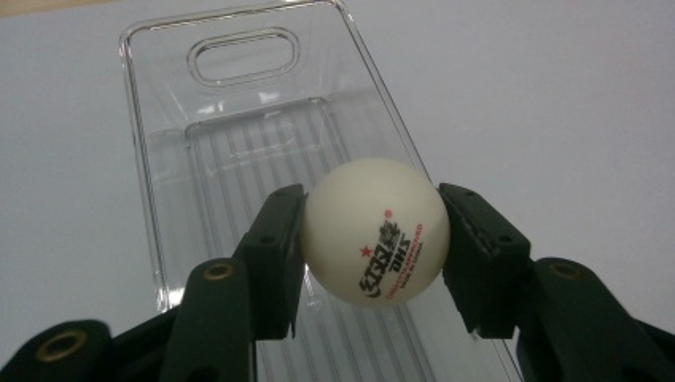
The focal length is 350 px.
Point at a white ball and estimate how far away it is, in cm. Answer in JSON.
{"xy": [376, 222], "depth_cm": 7.2}
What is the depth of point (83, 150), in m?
0.204
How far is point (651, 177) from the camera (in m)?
0.229
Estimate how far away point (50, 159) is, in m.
0.200
